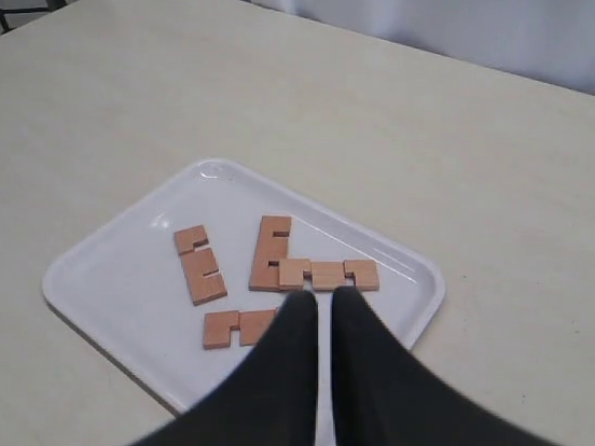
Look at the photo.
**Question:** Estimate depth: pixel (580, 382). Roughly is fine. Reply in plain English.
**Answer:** 14 inches.

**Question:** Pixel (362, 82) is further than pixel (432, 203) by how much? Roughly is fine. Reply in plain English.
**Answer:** About 6 inches further away.

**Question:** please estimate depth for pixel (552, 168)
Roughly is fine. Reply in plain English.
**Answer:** 20 inches from the camera.

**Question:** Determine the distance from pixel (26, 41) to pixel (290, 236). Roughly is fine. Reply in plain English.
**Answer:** Around 20 inches.

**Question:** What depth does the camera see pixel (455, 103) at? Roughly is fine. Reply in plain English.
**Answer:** Maybe 23 inches.

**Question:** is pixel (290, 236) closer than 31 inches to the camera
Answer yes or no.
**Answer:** yes

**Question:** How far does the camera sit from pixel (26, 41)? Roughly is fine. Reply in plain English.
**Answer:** It's roughly 28 inches from the lens.

